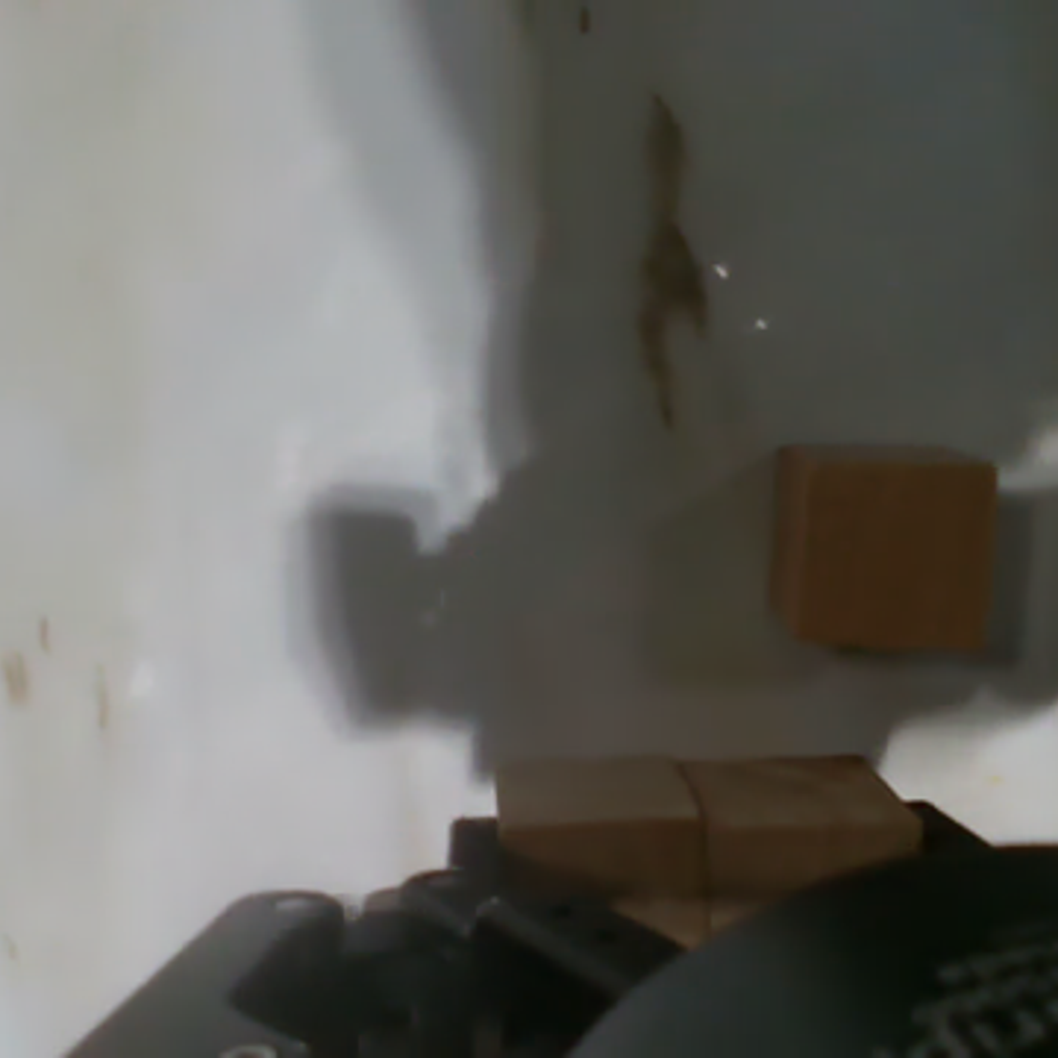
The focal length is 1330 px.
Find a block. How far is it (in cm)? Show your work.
Pixel: (883, 574)
Opposite edges: (883, 448), (883, 650)
Span in pixels = 650 − 448 = 202 px
Physical span ≈ 3.3 cm
Distance from the camera = focal length × physical span / span in pixels = 1330 × 3.3 / 202 = 21.7 cm
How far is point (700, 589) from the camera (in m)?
0.245
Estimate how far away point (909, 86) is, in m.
0.230
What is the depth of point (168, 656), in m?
0.253
